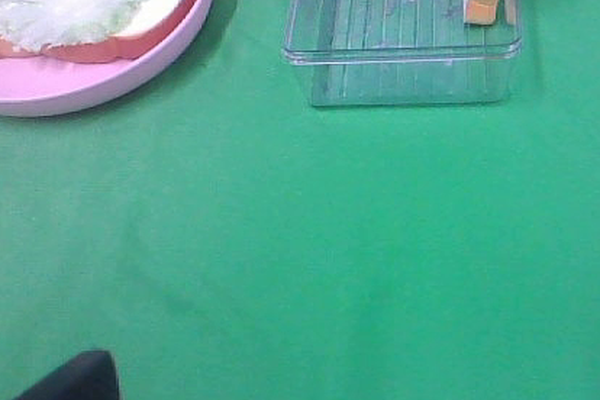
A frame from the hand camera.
- Which edge of the photo, right or left, is the plate located at 38,86 nearer to? Answer in JSON.
- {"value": "left"}
- Is there more horizontal room between the plate located at 38,86 and the right edge of the photo than between it and the left edge? Answer in JSON.
- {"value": "yes"}
